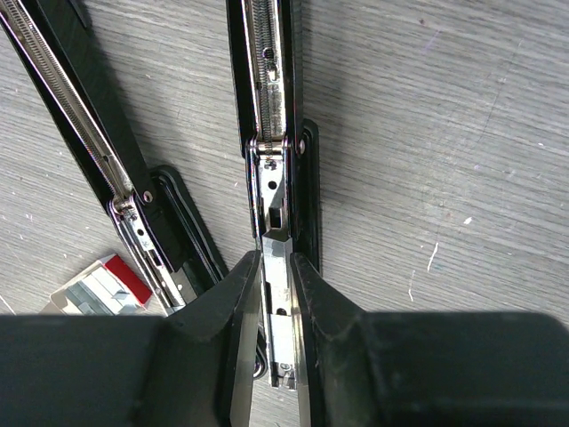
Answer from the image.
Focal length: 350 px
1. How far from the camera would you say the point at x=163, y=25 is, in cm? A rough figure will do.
15 centimetres
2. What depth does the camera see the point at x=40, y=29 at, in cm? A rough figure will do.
14 centimetres
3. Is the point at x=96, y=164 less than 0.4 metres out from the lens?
yes
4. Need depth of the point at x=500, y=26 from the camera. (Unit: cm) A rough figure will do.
12 centimetres
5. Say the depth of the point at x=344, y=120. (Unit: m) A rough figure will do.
0.15 metres
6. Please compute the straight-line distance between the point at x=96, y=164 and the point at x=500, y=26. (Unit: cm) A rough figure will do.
18 centimetres
